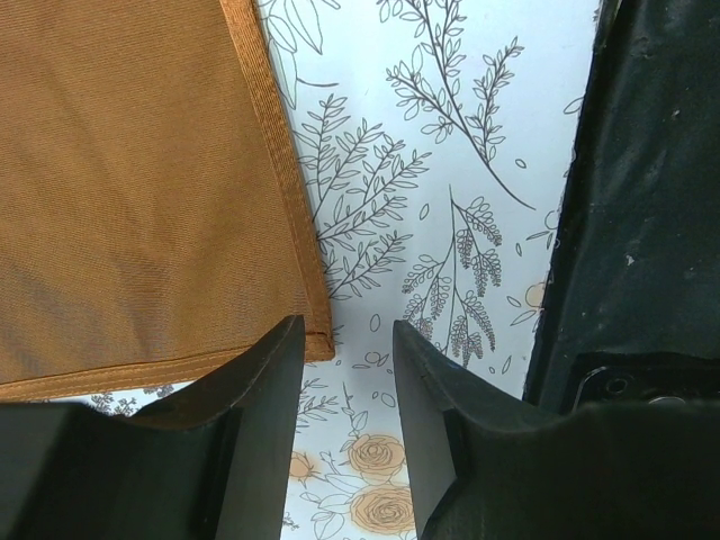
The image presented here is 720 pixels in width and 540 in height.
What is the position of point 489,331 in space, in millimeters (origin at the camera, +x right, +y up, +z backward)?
(53, -22, -169)

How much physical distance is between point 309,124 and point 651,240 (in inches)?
4.89

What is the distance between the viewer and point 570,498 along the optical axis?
3.7 centimetres

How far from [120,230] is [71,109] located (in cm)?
4.0

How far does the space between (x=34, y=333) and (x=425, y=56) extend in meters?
0.178

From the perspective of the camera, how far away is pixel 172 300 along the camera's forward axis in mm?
165

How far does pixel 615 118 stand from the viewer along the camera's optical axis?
0.134 meters

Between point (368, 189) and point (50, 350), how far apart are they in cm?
14.4

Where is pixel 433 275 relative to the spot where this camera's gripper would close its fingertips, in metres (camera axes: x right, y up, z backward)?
(0.031, 0.018, -0.009)

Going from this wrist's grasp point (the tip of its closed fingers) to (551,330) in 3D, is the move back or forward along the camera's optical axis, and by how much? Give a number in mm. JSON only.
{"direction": "forward", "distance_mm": 25}

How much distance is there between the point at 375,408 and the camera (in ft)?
0.621

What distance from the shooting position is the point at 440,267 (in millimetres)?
157

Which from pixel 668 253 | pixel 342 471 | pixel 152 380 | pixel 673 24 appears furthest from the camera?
pixel 342 471

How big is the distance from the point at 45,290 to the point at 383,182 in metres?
0.132

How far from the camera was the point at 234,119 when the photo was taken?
13.4 cm

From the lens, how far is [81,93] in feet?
0.431

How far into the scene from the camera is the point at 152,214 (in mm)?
149

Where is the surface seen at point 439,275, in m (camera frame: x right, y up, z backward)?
(0.032, 0.000, -0.159)

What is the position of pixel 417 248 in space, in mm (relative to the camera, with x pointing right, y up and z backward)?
(23, 9, -154)

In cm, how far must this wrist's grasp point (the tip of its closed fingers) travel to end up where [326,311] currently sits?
1.6

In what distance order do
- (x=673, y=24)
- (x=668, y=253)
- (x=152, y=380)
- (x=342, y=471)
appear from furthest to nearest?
(x=342, y=471) > (x=152, y=380) > (x=668, y=253) > (x=673, y=24)

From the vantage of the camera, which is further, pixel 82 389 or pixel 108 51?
pixel 82 389

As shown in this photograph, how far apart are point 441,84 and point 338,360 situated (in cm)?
10.7

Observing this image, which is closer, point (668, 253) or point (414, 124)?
point (414, 124)

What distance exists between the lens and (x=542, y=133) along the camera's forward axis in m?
0.135

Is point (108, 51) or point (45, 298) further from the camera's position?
point (45, 298)

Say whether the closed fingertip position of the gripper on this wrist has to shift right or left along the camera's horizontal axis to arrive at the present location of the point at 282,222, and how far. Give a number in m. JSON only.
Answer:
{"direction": "left", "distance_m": 0.022}
